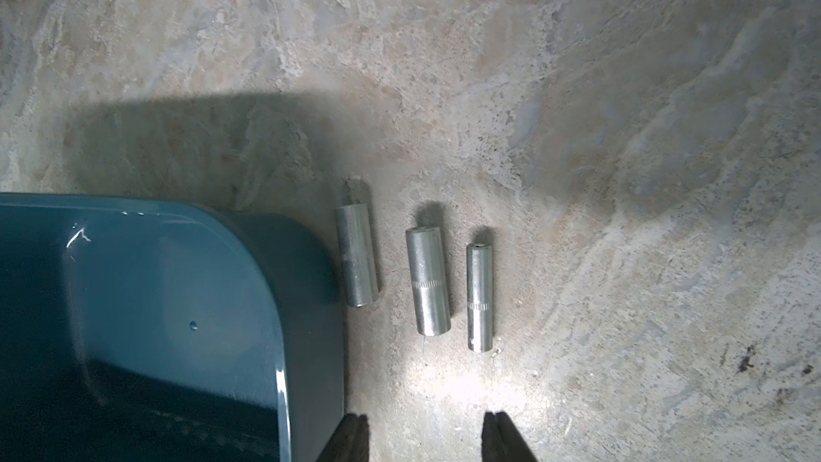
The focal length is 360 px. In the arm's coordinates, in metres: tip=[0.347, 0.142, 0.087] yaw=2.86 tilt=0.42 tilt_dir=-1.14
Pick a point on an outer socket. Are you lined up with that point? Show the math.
Outer socket: at (429, 287)
Going straight down, the gripper lands at: (463, 320)
Offset right in the image: about -0.015 m
Offset up in the image: about 0.016 m
Image right, in the arm's axes = (cos(yaw), sin(yaw)) = (cos(2.86), sin(2.86)) = (-0.961, 0.278)
Image up, in the arm's axes = (-sin(yaw), cos(yaw)) = (-0.278, -0.961)
Move = offset right * image right + offset up * image up = -0.015 * (-0.961, 0.278) + 0.016 * (-0.278, -0.961) = (0.010, -0.020) m
Target = tip + move = (0.347, 0.142) + (0.010, -0.020) = (0.357, 0.122) m
Distance to move = sqrt(0.010^2 + (-0.020)^2) = 0.022 m
Lined up (within 0.02 m)? 0.022 >= 0.02, so no
